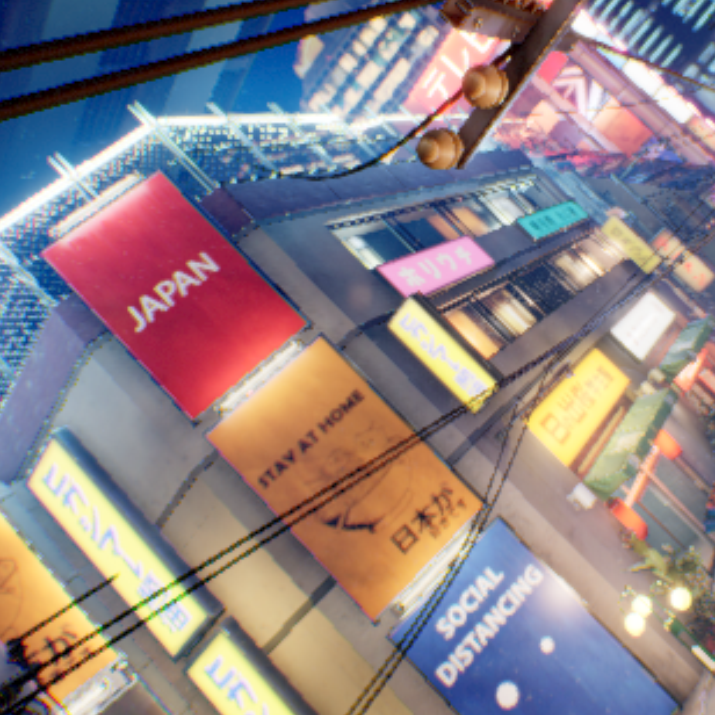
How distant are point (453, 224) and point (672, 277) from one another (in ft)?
55.5

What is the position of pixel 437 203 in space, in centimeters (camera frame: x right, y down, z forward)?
(236, -443, 2075)

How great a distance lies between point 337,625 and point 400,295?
6451 mm

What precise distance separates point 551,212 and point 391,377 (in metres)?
13.2

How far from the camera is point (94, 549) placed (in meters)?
15.8

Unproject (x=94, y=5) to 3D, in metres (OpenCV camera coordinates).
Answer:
(-7.68, -10.69, 23.39)

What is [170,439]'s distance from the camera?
14233 millimetres

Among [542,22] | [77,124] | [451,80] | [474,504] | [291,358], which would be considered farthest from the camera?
[451,80]

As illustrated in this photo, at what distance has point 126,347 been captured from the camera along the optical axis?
47.6 ft

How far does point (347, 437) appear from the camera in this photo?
45.4 feet

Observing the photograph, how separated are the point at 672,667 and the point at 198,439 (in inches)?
363

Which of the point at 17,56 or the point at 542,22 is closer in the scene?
the point at 17,56

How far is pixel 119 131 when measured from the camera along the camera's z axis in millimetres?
31247

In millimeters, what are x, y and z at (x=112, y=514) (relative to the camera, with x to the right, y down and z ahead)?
(-4255, 2752, 15177)

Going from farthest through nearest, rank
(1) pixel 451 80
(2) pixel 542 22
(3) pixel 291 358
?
(1) pixel 451 80, (3) pixel 291 358, (2) pixel 542 22

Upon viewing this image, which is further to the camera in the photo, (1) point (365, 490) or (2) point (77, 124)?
(2) point (77, 124)

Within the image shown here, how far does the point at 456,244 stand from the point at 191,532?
29.9 ft

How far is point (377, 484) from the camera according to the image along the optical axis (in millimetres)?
13608

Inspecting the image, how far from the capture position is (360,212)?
17719mm

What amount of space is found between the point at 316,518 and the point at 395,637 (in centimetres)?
235

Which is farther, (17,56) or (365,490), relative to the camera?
(365,490)

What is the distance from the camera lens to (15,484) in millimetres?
16512

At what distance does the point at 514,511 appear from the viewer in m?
13.5
